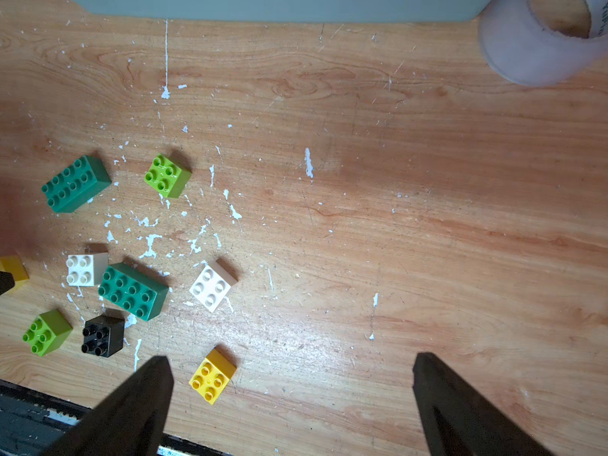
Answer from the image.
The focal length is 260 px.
the surface at 381,431 depth (from camera) ... 25 cm
camera proximity the surface at 44,46 vs the surface at 390,207 ... the surface at 390,207
the surface at 582,184 vs the surface at 67,364 closest ... the surface at 582,184
the surface at 541,114 z-depth ... 23 cm
